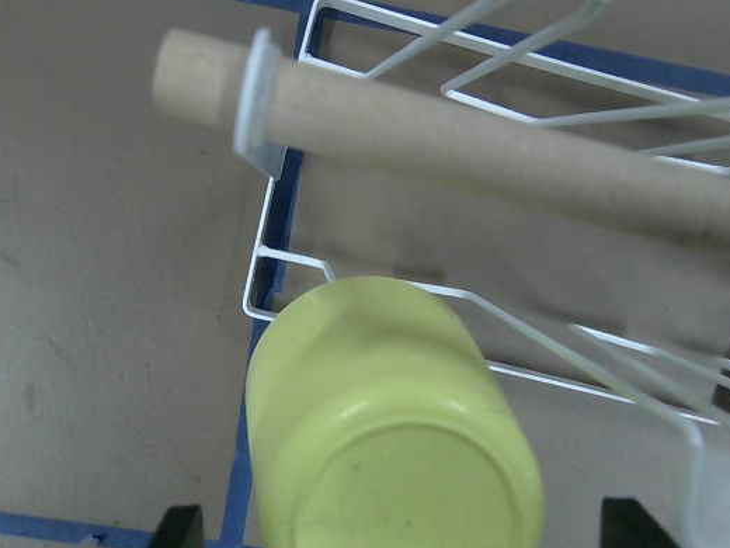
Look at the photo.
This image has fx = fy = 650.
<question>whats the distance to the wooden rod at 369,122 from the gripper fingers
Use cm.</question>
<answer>10.2</answer>
